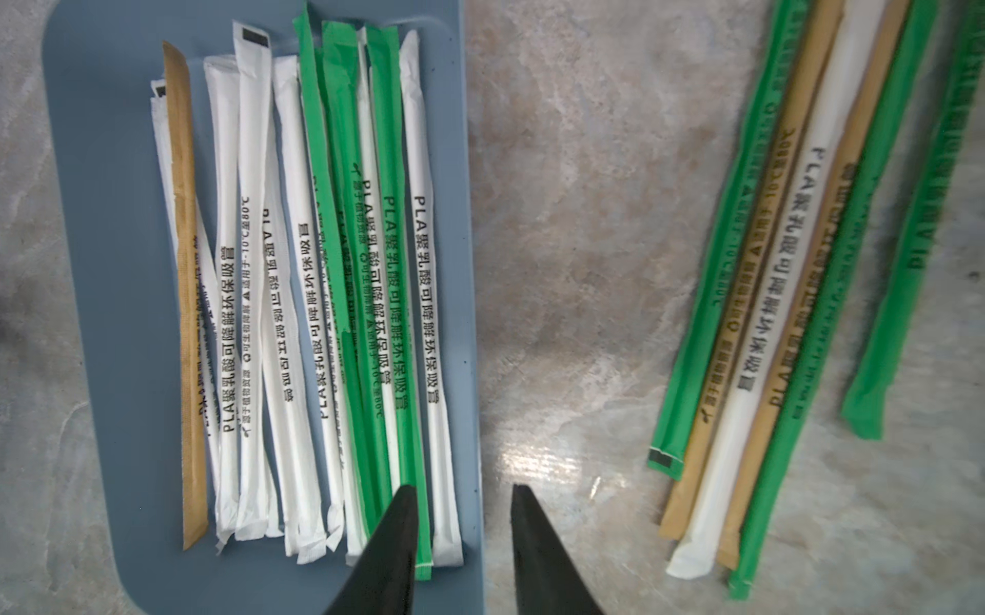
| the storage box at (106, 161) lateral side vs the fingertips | left |
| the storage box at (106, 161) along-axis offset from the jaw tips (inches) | 4.5 |
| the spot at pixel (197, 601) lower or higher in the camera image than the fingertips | lower |
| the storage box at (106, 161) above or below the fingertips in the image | above |
